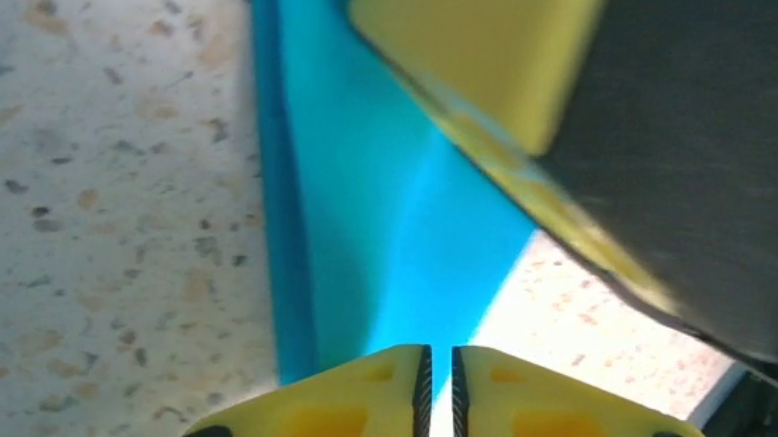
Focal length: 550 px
Robot self-check: advance 2 in in gripper direction; still short of the paper near (366, 156)?
a: Yes b: No
b
What's the left-right separation from the fingertips to the paper near (366, 156)? (in inches)
0.5 in to the left.
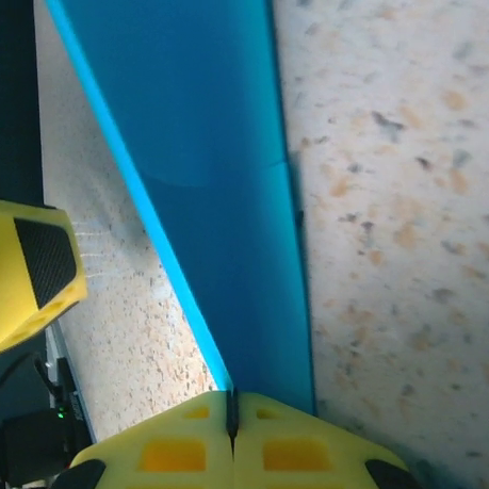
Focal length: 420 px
Robot self-check: advance 0.4 in in gripper direction; still short of the paper near (216, 160)?
a: Yes b: No
a
